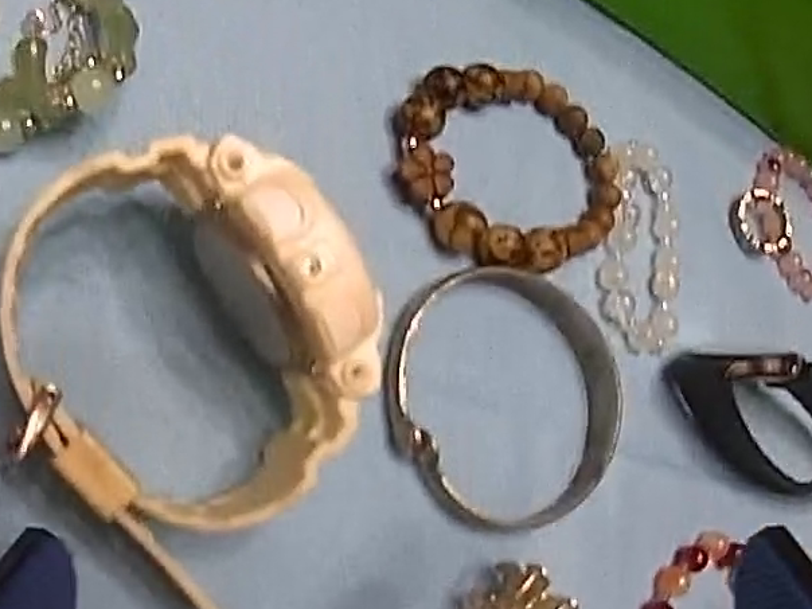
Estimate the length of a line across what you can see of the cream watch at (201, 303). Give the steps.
True span: about 6.0 cm
Endpoints: (75, 492), (295, 165)
Span in the image = sqrt((295 - 75)^2 + (492 - 165)^2) = 394 px
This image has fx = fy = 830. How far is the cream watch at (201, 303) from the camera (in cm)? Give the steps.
Depth = focal length * true span / span in the image = 830 * 6.0 / 394 = 12.6 cm
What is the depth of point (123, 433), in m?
0.139
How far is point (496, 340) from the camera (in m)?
0.189
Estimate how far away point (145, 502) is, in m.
0.121
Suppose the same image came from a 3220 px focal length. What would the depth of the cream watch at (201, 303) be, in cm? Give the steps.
Depth = focal length * true span / span in the image = 3220 * 6.0 / 394 = 49.0 cm
